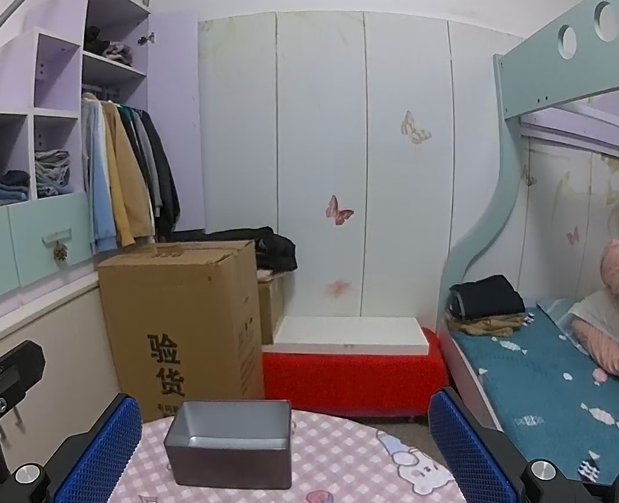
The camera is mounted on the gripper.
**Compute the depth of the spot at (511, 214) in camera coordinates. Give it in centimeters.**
154.1 cm.

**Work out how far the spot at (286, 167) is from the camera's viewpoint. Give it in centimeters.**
162.1 cm.

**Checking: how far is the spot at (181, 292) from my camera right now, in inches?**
38.3 in.

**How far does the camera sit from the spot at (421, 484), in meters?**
0.351 m.

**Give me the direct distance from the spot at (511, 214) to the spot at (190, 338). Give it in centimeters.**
149.7 cm.

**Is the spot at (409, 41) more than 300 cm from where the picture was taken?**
Nope.

